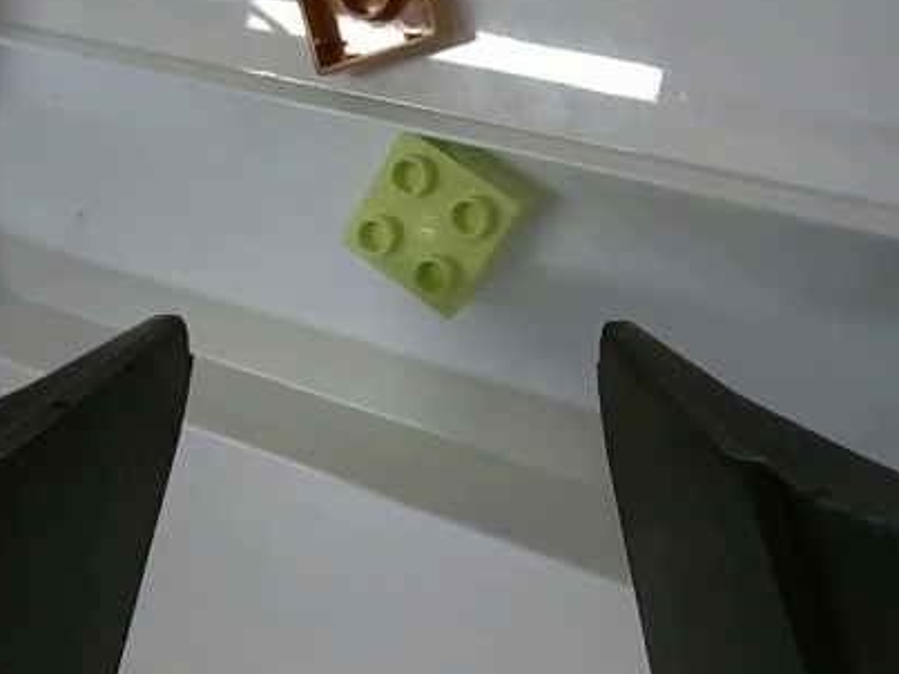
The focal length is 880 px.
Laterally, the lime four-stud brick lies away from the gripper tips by 0.009 m right.
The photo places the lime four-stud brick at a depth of 0.192 m.
